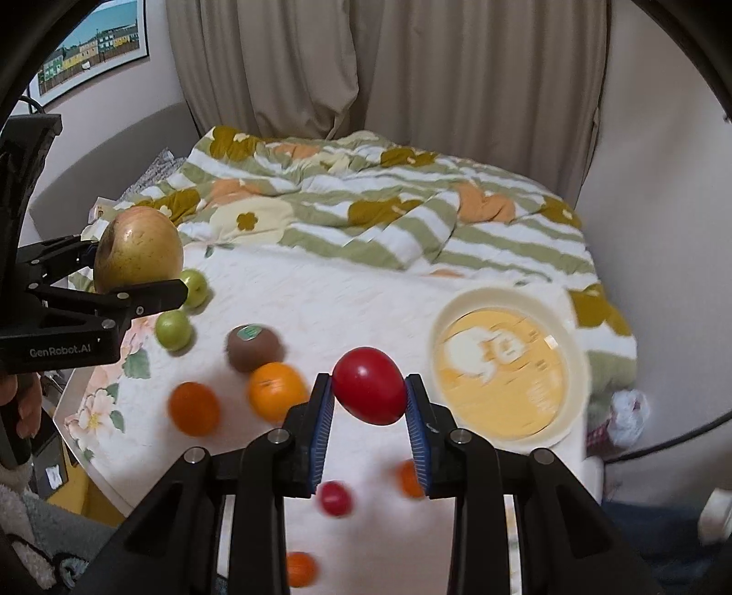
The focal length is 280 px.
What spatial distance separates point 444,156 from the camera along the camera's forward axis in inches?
41.36

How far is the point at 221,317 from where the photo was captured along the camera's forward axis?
13.10 inches

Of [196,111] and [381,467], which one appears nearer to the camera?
[381,467]

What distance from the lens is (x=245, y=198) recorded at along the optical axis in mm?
774

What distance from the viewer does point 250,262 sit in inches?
15.61

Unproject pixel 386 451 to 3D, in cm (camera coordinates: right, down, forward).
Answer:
(1.8, 12.9, 23.7)

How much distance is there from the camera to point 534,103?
82.9 cm

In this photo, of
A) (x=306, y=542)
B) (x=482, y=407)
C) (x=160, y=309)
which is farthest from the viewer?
(x=482, y=407)

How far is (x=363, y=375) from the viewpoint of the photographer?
103mm

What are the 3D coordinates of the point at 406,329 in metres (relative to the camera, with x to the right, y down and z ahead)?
(0.045, 0.019, 0.322)

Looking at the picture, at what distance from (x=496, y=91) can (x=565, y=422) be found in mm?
1311

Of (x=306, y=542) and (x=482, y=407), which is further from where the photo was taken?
(x=482, y=407)

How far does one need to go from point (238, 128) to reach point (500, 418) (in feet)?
5.603

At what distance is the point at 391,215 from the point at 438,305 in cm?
44.9

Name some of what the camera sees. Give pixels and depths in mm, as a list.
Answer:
- small red tomato (369, 392): 102 mm
- striped flowered blanket (366, 215): 731 mm
- brown kiwi (254, 348): 265 mm

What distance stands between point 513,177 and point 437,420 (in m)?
1.265

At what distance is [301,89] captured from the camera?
99.2 centimetres

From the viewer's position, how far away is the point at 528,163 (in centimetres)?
109.0
